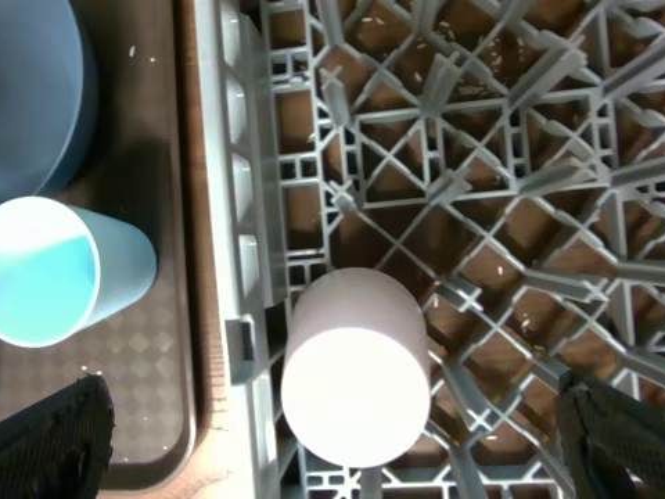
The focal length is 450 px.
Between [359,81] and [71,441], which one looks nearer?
[71,441]

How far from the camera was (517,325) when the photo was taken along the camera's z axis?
0.287 meters

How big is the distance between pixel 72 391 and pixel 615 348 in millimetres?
286

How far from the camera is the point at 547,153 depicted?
10.83 inches

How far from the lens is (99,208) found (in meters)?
0.311

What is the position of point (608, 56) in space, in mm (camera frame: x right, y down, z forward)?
(163, -114, 265)

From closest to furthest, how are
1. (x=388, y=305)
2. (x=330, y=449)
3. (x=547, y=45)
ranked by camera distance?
(x=330, y=449), (x=388, y=305), (x=547, y=45)

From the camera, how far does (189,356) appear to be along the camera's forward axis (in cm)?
30.2

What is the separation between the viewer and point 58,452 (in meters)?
0.077

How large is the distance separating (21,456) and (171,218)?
0.828ft

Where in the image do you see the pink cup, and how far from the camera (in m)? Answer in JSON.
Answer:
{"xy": [353, 363], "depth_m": 0.169}

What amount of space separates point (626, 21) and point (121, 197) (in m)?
0.336

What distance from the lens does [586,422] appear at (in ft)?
0.280

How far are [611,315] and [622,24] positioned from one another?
172 mm

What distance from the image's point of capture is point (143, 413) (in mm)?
310

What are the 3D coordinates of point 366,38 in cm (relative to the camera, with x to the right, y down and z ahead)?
(2.2, -13.6, 28.8)

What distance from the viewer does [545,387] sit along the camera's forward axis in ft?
0.935

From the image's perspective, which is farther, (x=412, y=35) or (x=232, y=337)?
(x=412, y=35)
